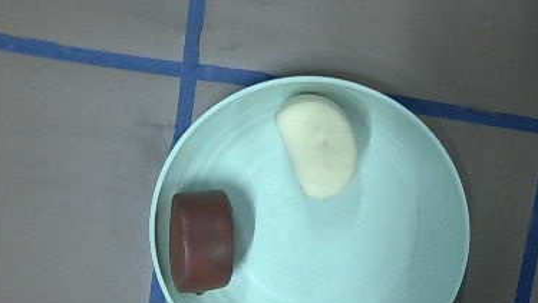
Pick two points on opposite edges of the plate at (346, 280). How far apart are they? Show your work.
True size ≈ 19.9 cm
Edges: (151, 231), (468, 231)
Size in pixels = 468 - 151 = 317 px
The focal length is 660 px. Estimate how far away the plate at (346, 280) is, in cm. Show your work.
Depth = focal length · true size / size in pixels = 660 · 19.9 / 317 = 41.4 cm
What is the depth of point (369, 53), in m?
0.428
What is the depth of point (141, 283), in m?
0.445
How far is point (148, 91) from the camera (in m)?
0.430
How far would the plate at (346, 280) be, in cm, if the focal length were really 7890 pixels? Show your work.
Depth = focal length · true size / size in pixels = 7890 · 19.9 / 317 = 495.3 cm
